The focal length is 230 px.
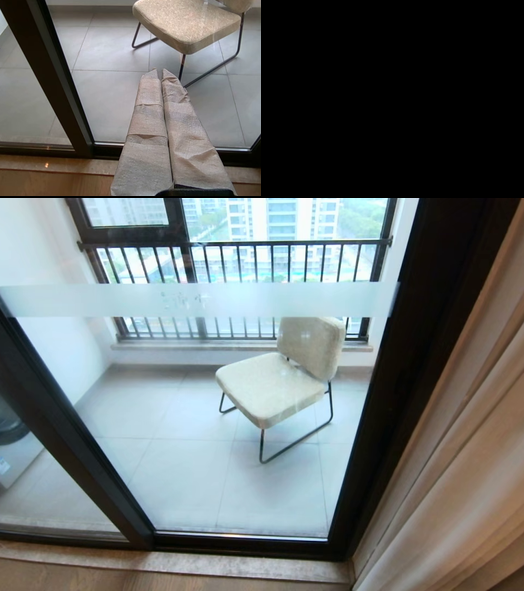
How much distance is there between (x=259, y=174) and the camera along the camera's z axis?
3.827 ft

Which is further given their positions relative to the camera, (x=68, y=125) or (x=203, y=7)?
(x=203, y=7)

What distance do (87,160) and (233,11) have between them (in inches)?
50.16

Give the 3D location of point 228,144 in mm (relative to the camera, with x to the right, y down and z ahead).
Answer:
(546, 263, 1250)

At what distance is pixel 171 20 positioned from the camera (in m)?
1.39

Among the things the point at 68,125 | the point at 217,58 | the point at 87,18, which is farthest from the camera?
the point at 87,18

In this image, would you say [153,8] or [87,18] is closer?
[153,8]

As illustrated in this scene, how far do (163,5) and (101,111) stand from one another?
80.7cm

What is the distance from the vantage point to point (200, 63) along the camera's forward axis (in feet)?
5.43

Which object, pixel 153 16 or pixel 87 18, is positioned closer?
pixel 153 16

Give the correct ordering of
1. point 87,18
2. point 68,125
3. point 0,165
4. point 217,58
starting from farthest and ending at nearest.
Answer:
point 87,18 → point 217,58 → point 0,165 → point 68,125

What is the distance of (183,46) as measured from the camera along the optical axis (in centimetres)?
125.6

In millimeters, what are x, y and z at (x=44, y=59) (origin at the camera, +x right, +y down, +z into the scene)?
(-270, -120, 733)

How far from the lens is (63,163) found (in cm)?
128.1

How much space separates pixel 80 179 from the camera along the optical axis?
3.994 feet

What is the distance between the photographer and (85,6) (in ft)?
7.15

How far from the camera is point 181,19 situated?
4.546 ft

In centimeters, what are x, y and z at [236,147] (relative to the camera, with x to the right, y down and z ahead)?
(58.7, 27.2, 123.2)

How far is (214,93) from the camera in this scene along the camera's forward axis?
147.4 cm

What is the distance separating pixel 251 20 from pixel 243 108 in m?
0.97

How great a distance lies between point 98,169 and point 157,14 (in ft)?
3.24

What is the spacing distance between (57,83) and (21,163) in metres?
0.72

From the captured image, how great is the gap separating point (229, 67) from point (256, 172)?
0.74 metres
